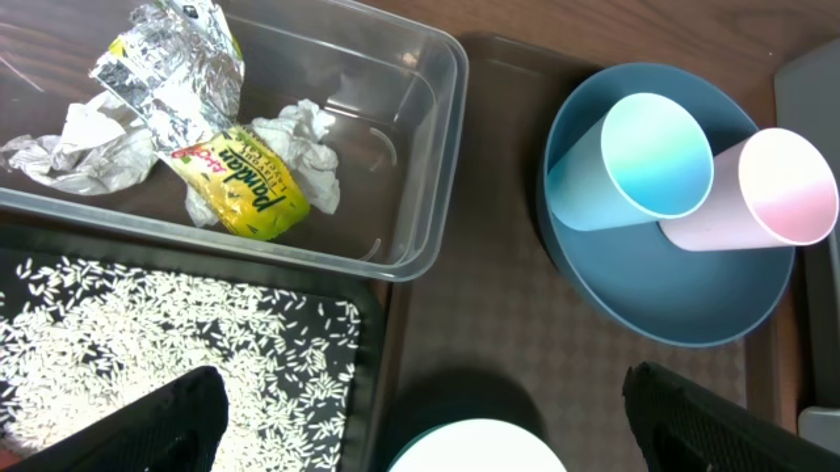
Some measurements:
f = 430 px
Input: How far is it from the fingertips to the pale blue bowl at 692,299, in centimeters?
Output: 30.1cm.
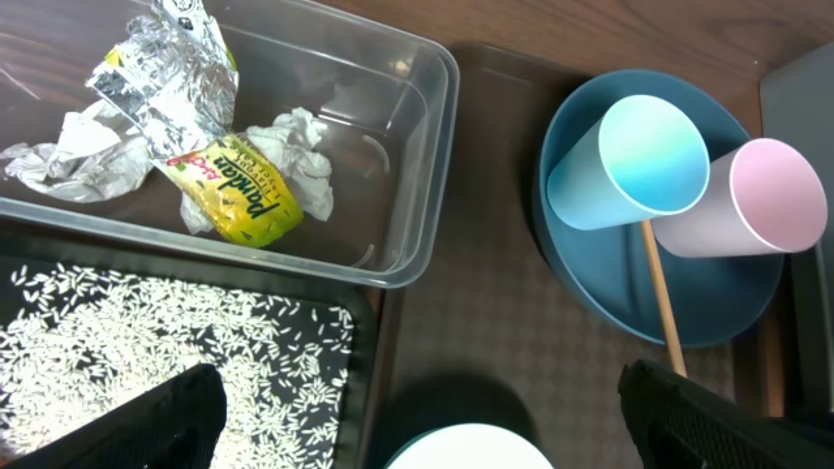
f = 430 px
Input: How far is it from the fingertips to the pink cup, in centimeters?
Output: 31.3cm.
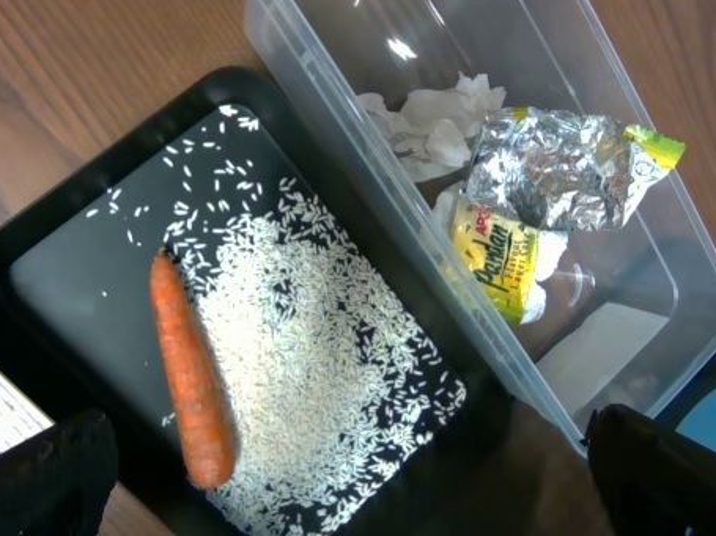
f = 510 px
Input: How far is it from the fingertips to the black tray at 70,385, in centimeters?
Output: 23.5cm.
